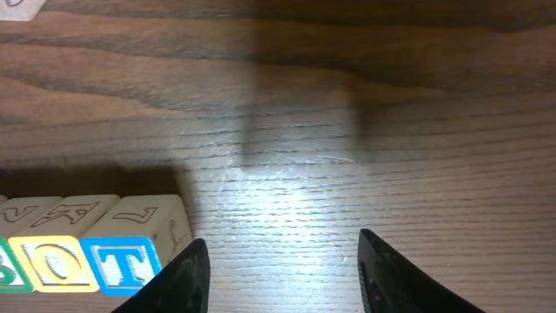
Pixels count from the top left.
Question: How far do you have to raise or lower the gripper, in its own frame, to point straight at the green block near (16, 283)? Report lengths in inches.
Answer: Move the gripper 1.1 in down.

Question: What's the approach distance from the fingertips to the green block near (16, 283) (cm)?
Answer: 1.3 cm.

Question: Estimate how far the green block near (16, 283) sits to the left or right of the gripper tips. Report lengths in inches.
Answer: Estimate: 4.3 in to the left.

